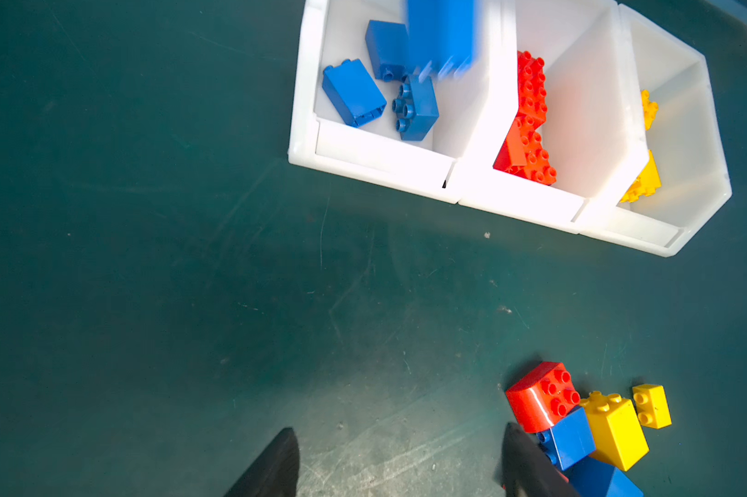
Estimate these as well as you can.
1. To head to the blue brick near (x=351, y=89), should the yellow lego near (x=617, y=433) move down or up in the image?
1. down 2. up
2
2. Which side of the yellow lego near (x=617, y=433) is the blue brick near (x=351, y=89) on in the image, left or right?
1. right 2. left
2
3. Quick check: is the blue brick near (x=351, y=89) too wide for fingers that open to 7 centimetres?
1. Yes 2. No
2
